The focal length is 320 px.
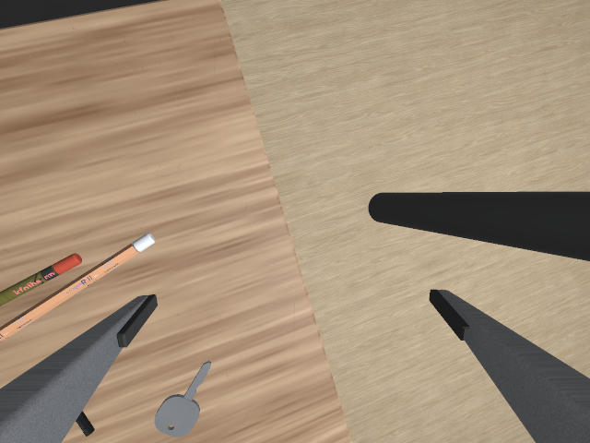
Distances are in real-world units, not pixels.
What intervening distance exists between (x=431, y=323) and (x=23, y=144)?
1105 millimetres

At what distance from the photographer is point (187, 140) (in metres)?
0.217

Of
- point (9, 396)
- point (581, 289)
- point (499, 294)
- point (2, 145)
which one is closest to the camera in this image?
point (9, 396)

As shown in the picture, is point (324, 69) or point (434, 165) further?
point (434, 165)

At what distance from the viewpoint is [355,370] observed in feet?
3.265

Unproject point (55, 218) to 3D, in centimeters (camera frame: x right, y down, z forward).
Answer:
(-15.1, -0.2, 20.4)

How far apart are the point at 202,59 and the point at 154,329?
0.610 feet

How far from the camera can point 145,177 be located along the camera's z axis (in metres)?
0.213

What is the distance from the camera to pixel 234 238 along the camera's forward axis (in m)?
0.229

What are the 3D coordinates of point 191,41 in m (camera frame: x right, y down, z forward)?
(-0.068, -0.119, 0.212)

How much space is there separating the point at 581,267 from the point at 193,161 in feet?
4.767

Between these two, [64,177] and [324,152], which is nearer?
[64,177]

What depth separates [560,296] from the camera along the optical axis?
3.755 ft

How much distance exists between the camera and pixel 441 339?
105.3 cm

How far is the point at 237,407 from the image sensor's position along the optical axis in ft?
0.787

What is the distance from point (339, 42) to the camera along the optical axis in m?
0.899

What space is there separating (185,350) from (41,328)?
0.298 feet
